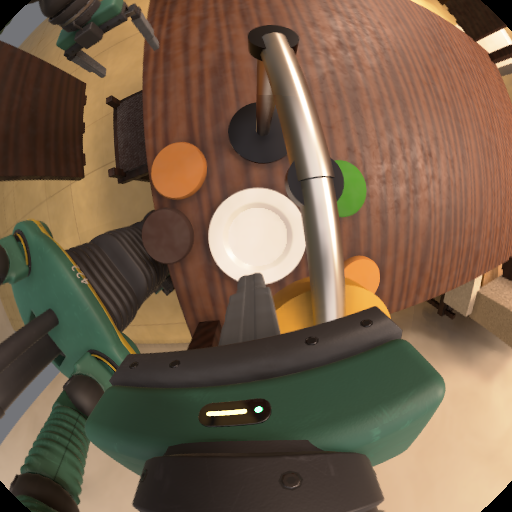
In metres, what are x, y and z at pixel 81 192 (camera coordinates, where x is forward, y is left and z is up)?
(1.215, 1.452, 0.528)

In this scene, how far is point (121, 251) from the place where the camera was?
0.581m

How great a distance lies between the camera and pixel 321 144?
0.141 m

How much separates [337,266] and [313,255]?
2.2 cm

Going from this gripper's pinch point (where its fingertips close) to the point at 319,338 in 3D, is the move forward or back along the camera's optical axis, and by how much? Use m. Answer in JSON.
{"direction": "back", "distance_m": 0.121}

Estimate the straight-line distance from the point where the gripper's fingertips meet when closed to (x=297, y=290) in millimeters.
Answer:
47

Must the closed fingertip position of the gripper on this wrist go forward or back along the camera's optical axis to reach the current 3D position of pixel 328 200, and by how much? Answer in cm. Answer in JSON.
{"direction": "back", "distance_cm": 3.6}

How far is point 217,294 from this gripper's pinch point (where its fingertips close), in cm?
43.0

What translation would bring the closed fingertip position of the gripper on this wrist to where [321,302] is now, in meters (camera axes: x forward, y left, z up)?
(-0.019, -0.058, -0.012)

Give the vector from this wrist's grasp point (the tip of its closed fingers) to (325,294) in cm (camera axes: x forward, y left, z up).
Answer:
(-2.3, -6.0, -0.4)

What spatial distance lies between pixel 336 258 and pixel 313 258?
19mm

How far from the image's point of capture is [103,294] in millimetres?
470

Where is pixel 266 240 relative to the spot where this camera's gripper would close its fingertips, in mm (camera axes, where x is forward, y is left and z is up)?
(361, -30, 69)

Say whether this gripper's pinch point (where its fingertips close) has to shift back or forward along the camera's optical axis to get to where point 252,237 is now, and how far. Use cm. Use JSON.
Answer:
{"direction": "forward", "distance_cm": 35.9}

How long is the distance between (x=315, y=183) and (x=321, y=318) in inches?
4.45

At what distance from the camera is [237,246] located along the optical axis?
0.549 metres

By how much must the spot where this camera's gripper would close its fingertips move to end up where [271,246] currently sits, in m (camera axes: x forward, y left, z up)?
(0.366, -0.044, 0.053)

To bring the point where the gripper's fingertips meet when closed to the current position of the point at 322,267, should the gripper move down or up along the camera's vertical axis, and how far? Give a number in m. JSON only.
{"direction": "up", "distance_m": 0.018}

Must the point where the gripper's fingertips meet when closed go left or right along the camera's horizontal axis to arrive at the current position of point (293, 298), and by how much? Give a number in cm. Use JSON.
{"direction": "right", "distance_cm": 3.8}

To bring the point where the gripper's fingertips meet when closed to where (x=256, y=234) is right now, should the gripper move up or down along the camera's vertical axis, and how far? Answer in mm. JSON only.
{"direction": "up", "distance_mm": 84}
